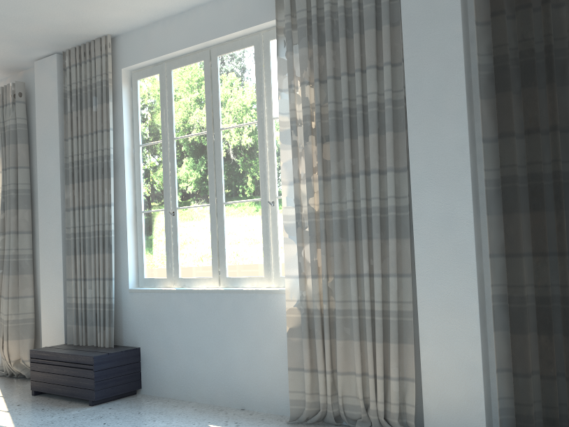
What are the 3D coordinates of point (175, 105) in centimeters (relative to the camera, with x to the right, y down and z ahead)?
(-94, -93, 535)

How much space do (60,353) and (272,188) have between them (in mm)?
2360

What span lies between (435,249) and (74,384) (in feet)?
10.7

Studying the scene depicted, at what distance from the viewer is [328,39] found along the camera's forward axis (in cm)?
425

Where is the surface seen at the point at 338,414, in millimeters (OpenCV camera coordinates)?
(364, 1350, 4162)

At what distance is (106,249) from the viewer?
5.51 meters

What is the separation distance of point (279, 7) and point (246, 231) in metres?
1.70

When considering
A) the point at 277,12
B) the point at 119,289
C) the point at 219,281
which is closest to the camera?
the point at 277,12

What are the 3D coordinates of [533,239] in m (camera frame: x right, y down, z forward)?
(1.36, 0.14, 3.41)

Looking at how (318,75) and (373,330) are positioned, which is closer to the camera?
(373,330)

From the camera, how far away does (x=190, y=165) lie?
17.2ft

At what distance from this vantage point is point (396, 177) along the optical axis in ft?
13.1

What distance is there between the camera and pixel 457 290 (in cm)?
366

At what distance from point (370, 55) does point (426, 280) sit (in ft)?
4.88

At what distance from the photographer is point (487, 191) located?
3.64 meters

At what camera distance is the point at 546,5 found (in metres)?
3.40

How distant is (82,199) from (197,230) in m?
1.34

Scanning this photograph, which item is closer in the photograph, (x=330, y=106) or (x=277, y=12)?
(x=330, y=106)

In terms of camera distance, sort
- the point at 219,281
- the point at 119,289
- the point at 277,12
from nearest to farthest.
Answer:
the point at 277,12
the point at 219,281
the point at 119,289

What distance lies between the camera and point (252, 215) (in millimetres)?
4842

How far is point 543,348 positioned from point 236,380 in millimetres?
2322

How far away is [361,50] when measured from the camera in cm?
414

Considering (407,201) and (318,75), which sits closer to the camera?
(407,201)
